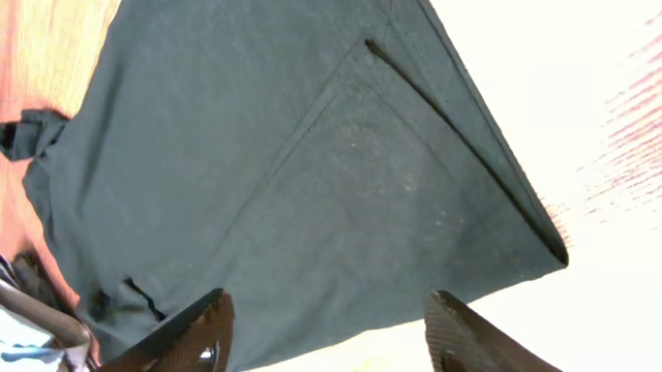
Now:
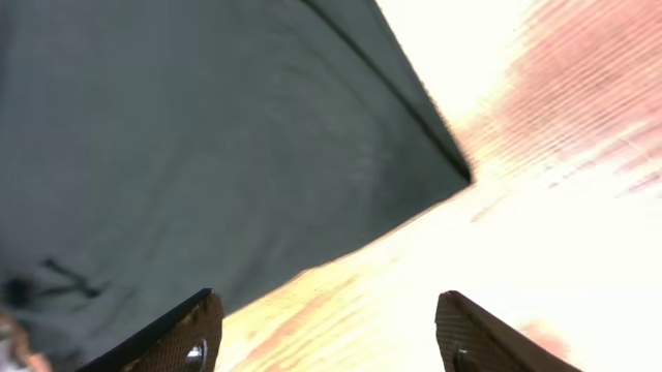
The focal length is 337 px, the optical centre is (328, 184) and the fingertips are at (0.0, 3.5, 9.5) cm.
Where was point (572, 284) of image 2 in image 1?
out of view
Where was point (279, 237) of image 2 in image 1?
[341, 291]
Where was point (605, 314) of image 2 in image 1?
out of view
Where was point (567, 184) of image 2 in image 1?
out of view
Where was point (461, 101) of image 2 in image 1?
[553, 173]
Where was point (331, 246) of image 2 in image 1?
[395, 308]
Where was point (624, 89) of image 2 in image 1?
out of view
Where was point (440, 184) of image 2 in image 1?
[526, 261]
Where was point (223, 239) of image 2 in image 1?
[284, 284]
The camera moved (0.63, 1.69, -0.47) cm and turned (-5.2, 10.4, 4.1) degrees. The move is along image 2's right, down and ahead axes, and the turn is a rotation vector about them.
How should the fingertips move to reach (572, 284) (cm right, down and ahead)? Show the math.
In image 1: out of view, so can't triangulate
Estimated depth ≈ 19.6 cm
Right of the camera ≈ 14.4 cm
Down from the camera ≈ 5.9 cm
From the fingertips = (right, down, depth) - fingertips = (14.4, 5.9, 19.6) - (0.0, 3.5, 9.5) = (14.4, 2.4, 10.1) cm
Between the fingers? no
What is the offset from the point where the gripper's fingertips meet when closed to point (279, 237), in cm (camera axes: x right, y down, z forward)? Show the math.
In image 1: (341, 291)
Lens distortion: small
Corrected for the turn = (341, 291) rotated by (5.2, -10.4, -4.1) degrees = (286, 260)
Disparity in y = 260 - 237 = 23 px
Pixels from centre = 260 - 184 = 76 px
Depth = (focal length * move down - pixels from centre * move ahead) / disparity = (337 * 1.69 - 76 * (-0.47)) / 23 = (569.53 - (-35.72)) / 23 = 605.25 / 23 = 26.3 cm
Right of the camera = (x - centre x) * depth / focal length = (279 - 328) * 26.3 / 337 = -3.8 cm
Down from the camera = (y - centre y) * depth / focal length = (237 - 184) * 26.3 / 337 = 4.1 cm
From the fingertips = (right, down, depth) - fingertips = (-3.8, 4.1, 26.3) - (0.0, 3.5, 9.5) = (-3.8, 0.6, 16.8) cm
Between the fingers? no
